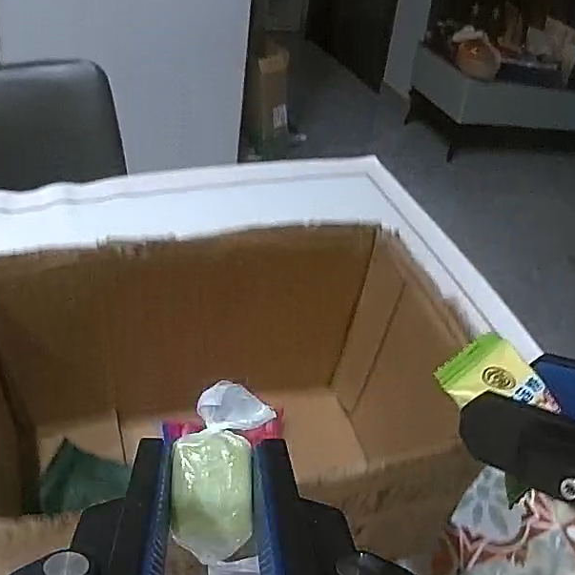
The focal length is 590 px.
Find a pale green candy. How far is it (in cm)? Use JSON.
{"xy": [209, 471], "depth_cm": 12.2}
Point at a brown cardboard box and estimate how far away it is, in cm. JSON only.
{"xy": [98, 342], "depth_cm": 33.4}
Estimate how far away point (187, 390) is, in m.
0.383
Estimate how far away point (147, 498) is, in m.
0.106
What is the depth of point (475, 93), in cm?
202.0
